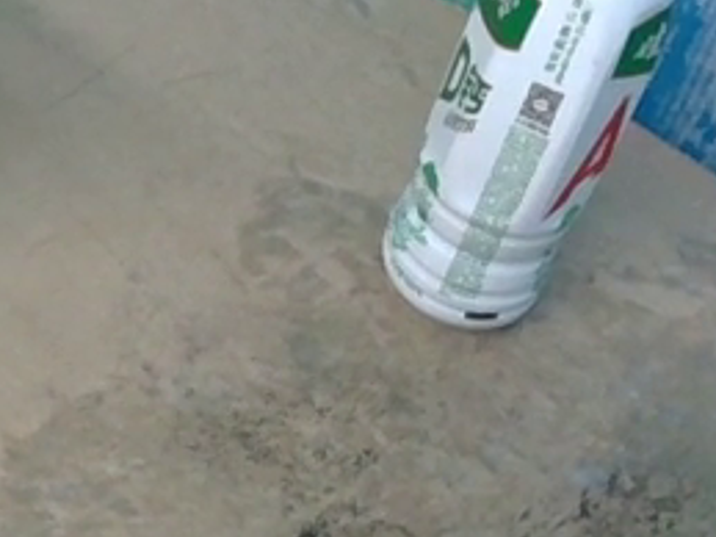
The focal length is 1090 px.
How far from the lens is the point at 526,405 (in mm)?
413

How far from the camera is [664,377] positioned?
441 millimetres

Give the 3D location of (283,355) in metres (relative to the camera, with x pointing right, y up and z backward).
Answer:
(-0.027, -0.032, -0.400)

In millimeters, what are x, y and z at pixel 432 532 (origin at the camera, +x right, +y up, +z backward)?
(25, -89, -366)

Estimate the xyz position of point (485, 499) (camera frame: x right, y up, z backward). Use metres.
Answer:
(0.044, -0.080, -0.380)

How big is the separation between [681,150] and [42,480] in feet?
1.236

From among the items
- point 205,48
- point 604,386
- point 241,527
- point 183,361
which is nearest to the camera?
point 241,527

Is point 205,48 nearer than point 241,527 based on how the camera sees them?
No

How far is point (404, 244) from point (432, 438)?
0.246 ft

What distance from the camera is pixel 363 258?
444 mm

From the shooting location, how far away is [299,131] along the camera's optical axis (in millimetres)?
488

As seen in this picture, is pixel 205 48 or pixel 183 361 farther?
pixel 205 48

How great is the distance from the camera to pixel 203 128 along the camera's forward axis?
0.474 meters

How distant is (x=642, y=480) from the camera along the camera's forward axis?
0.403 metres

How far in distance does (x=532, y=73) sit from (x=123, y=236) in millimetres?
172

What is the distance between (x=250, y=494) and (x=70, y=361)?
78mm

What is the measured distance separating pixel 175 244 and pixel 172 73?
10.6 cm

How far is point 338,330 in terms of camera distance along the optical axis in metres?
0.415

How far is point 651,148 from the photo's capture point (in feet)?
1.793

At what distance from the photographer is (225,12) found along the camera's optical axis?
53.5 centimetres

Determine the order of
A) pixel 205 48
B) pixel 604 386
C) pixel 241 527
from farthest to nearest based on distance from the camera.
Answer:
pixel 205 48, pixel 604 386, pixel 241 527

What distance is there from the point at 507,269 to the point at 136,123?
0.175 meters
